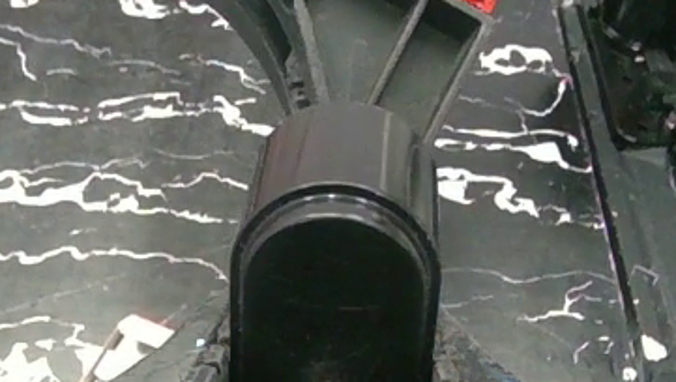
I'd like to know the distance between pixel (317, 47) and pixel (216, 276). Give it in inches. No need to be exact.
=> About 6 inches.
Tell me how far into the scene pixel (216, 276) sits, measured from the camera. Give it in inches. No need to be exact.
=> It's 15 inches away.
which is nearer, pixel (205, 30) or pixel (173, 214)
=> Should be pixel (173, 214).
What depth does the camera see pixel (317, 47) at, in inches? No need to be exact.
=> 10 inches, roughly.
What's the range from the camera to pixel (663, 279), in inches? No need to be exact.
=> It's about 16 inches away.
Pixel (266, 347) is how far from the camera, in inches? No need to be exact.
=> 4 inches, roughly.
How far from the camera would you say pixel (367, 221) is, in inches? No need to be exact.
=> It's 4 inches away.
